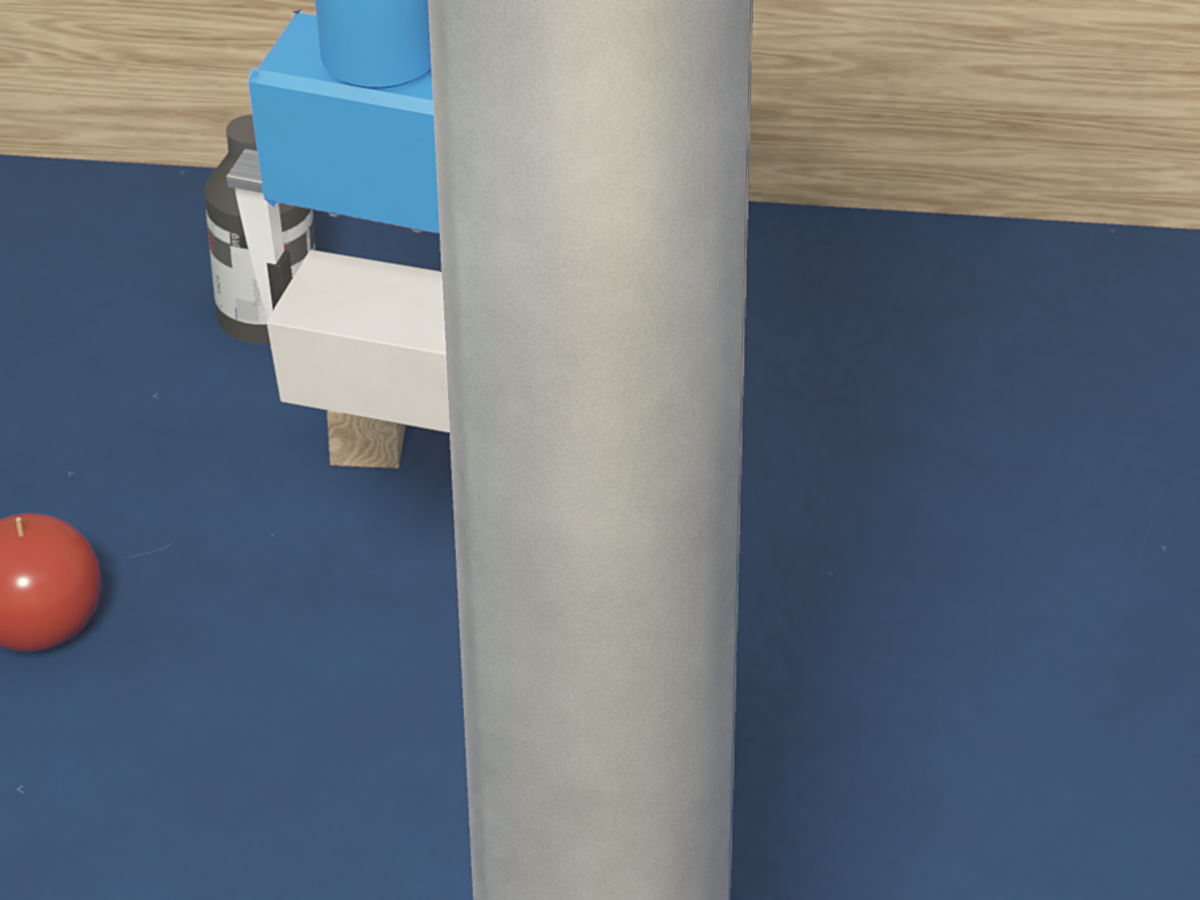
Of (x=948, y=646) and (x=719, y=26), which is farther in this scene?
(x=948, y=646)

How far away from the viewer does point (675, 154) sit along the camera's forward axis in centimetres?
52.4

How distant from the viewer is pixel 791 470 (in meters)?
1.312

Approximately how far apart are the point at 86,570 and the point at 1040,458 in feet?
1.727

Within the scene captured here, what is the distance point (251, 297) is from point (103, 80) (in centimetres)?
22.1

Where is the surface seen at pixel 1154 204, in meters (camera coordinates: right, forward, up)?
(0.349, 1.492, 0.155)

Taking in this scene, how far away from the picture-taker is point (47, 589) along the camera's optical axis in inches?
45.33

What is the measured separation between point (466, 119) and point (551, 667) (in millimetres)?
145

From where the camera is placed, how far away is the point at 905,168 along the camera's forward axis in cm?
148.8

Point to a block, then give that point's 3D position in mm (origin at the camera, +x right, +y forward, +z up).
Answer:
[363, 340], at (-95, 948, 44)

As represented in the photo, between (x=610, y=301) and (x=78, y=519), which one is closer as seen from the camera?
(x=610, y=301)

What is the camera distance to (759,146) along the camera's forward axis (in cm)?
148.6

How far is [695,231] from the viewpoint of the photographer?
53.7 centimetres

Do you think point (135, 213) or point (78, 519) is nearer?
point (78, 519)

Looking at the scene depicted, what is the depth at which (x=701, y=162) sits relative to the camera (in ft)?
1.735

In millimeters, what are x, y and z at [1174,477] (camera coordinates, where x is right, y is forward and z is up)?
(319, 1316, -15)

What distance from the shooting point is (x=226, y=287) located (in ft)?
4.487

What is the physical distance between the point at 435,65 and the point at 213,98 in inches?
38.79
